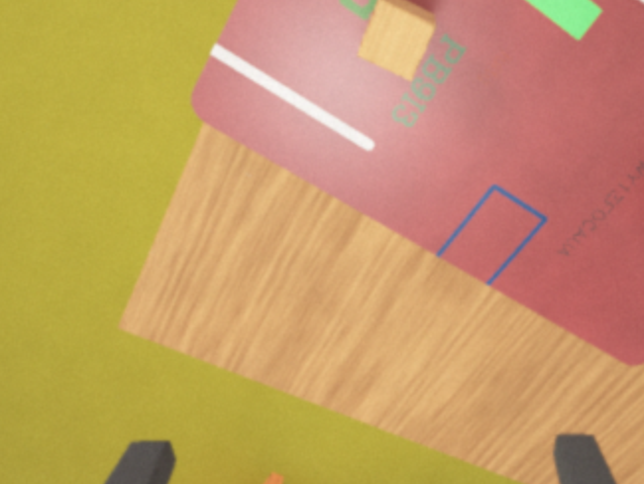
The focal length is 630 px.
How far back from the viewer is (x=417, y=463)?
6.250 ft

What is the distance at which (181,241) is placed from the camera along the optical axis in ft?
1.46

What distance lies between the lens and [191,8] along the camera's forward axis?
4.260ft

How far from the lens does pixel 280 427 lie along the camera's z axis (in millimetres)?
1878

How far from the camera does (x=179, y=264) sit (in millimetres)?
455

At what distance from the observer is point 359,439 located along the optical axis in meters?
1.87

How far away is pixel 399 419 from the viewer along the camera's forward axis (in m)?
0.51

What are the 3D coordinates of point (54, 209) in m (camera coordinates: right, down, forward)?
(-0.601, -0.073, 1.575)

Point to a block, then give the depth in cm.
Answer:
[397,34], 32.4 cm

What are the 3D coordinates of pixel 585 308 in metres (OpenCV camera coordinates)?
(0.192, 0.049, 0.433)

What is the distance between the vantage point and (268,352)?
1.599 ft
